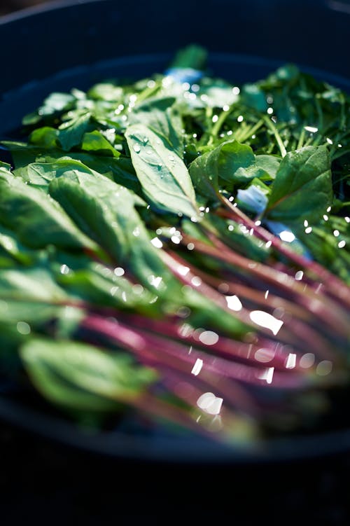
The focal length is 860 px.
Does the leafy green vegetable at column 161, row 171 appear closer to the camera than the crinkled leaf at column 83, row 374 in this picture? -> Nope
Checking: how far is the crinkled leaf at column 83, row 374 from the leafy green vegetable at column 161, row 171 in cm? Leave out the unit. -> 20.0
Estimate how far pixel column 285, row 377 lies from pixel column 297, row 178 in the physical scene. [cm] Leave out the unit. -> 16.4
